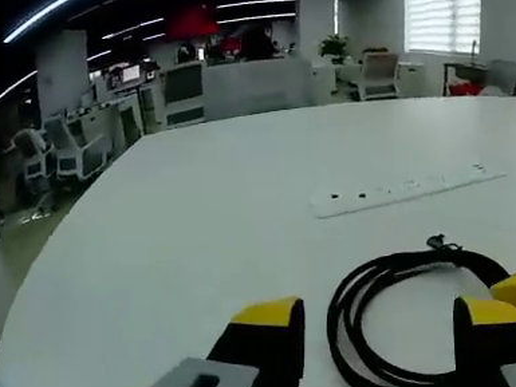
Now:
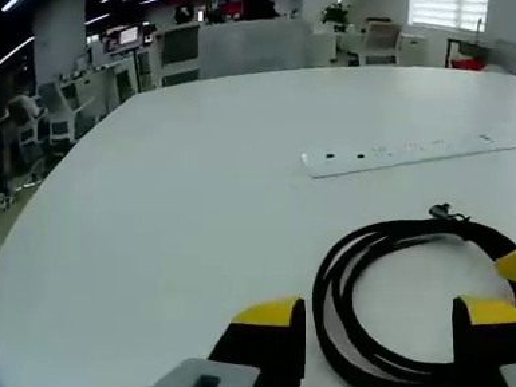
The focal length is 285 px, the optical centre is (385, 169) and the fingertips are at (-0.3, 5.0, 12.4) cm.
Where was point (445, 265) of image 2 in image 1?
[444, 292]
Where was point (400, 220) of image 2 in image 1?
[401, 253]
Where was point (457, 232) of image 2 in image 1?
[452, 260]
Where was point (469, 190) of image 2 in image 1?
[464, 220]
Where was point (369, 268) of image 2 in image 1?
[375, 298]
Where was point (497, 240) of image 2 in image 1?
[491, 267]
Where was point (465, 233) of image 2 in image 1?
[459, 261]
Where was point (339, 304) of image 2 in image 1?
[350, 329]
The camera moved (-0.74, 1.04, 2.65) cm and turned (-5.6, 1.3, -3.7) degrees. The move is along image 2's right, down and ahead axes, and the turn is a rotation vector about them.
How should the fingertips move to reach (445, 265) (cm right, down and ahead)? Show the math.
Same point in image 1: (444, 292)
Lens distortion: significant, but it mostly cancels in the depth
Corrected for the turn = (444, 292) rotated by (5.6, -1.3, 3.7) degrees = (428, 263)
Parallax in x = 428 - 445 = -17 px
Pixels from centre = 428 - 385 = 43 px
Depth = (focal length · move right - pixels from centre · move ahead) / parallax = (285 · (-0.74) - 43 · 2.65) / (-17) = (-210.9 - 113.95) / (-17) = -324.85 / (-17) = 19.1 cm
Right of the camera ≈ 4.3 cm
Down from the camera ≈ 6.8 cm
From the fingertips = (right, down, depth) - fingertips = (4.3, 6.8, 19.1) - (-0.3, 5.0, 12.4) = (4.6, 1.8, 6.7) cm
Is that point where the fingertips would close? no
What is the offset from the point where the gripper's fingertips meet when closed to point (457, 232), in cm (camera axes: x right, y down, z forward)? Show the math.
Same point in image 1: (452, 260)
Lens distortion: small
Corrected for the turn = (452, 260) rotated by (5.6, -1.3, 3.7) degrees = (439, 234)
Parallax in x = 439 - 457 = -18 px
Pixels from centre = 439 - 385 = 54 px
Depth = (focal length · move right - pixels from centre · move ahead) / parallax = (285 · (-0.74) - 54 · 2.65) / (-18) = (-210.9 - 143.1) / (-18) = -354 / (-18) = 19.7 cm
Right of the camera ≈ 5.2 cm
Down from the camera ≈ 4.5 cm
From the fingertips = (right, down, depth) - fingertips = (5.2, 4.5, 19.7) - (-0.3, 5.0, 12.4) = (5.5, -0.5, 7.3) cm
Is that point where the fingertips would close? no
